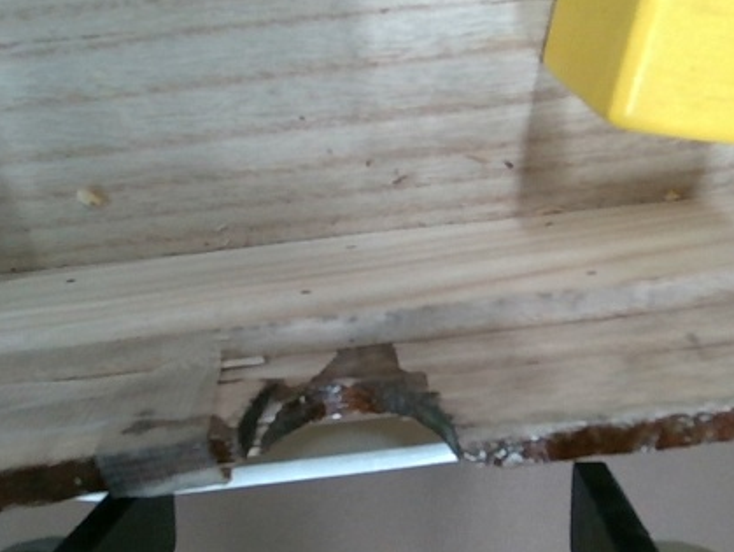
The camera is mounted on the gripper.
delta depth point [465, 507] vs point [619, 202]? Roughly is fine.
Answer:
roughly 165 mm
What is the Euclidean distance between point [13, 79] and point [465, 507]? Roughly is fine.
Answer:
roughly 275 mm
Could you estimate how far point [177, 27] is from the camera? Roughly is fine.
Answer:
roughly 154 mm
